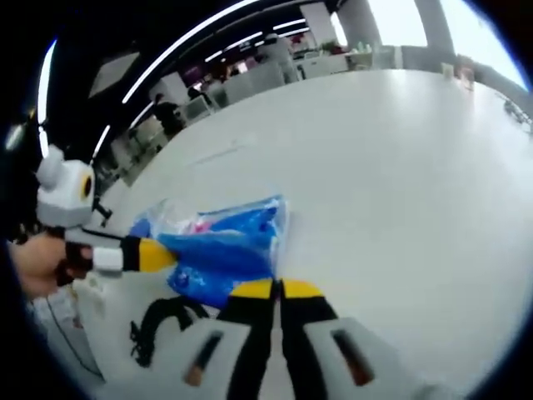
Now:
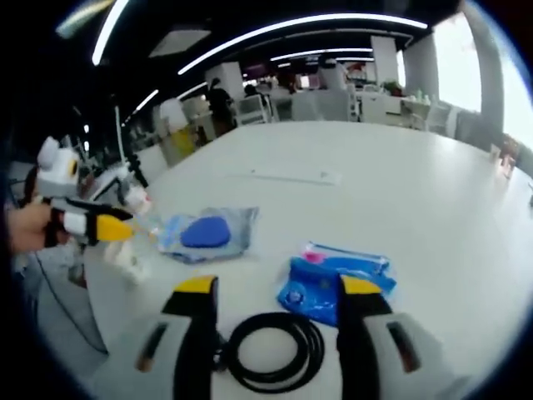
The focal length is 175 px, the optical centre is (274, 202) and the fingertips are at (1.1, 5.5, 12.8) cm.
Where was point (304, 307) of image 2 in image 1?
[191, 288]
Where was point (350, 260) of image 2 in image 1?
[234, 218]
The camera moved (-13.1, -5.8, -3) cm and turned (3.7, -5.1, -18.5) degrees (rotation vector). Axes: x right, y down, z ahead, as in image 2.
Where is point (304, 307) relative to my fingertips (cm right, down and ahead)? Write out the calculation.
Match in image 1: (191, 288)
Lens distortion: too large to triangulate
Depth by eye: about 17.7 cm
Right of the camera: about 3.6 cm
Down from the camera: about 12.4 cm
From the fingertips = (right, down, depth) - fingertips = (3.6, 12.4, 17.7) - (1.1, 5.5, 12.8) = (2.5, 6.9, 4.9) cm
Between the fingers? no
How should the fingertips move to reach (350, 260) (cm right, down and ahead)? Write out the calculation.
Match in image 1: (234, 218)
Lens distortion: too large to triangulate
Depth by eye: about 21.3 cm
Right of the camera: about 10.4 cm
Down from the camera: about 8.0 cm
From the fingertips = (right, down, depth) - fingertips = (10.4, 8.0, 21.3) - (1.1, 5.5, 12.8) = (9.3, 2.5, 8.5) cm
Between the fingers? no
